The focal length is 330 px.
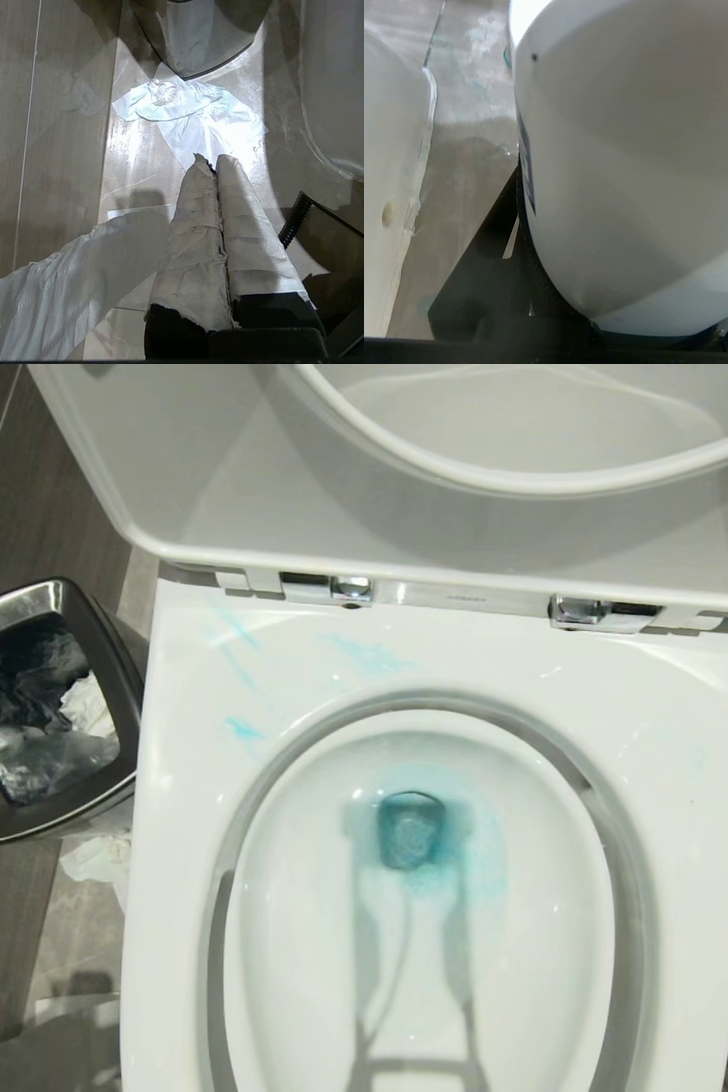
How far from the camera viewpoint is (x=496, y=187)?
28.8cm

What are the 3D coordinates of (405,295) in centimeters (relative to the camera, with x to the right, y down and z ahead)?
(-10.6, 8.7, 25.8)

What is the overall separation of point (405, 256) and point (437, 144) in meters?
0.097

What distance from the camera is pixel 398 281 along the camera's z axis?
26.0cm

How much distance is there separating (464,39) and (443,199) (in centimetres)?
16.2

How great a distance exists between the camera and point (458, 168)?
0.291 metres

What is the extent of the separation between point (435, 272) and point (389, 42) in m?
0.218

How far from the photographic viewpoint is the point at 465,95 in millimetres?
310

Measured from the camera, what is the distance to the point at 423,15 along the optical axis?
331 mm

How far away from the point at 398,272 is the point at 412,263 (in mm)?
11

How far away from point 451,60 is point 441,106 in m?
0.050

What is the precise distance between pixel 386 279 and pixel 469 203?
8.2cm

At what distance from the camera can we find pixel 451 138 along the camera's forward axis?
0.976ft

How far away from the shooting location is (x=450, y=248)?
0.271m

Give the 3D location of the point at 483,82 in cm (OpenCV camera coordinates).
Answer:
(-5.8, -9.4, 31.5)

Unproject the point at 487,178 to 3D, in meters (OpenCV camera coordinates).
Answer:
(-0.050, -0.003, 0.289)

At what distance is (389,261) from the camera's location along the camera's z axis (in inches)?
9.77

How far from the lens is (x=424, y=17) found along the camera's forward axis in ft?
1.085
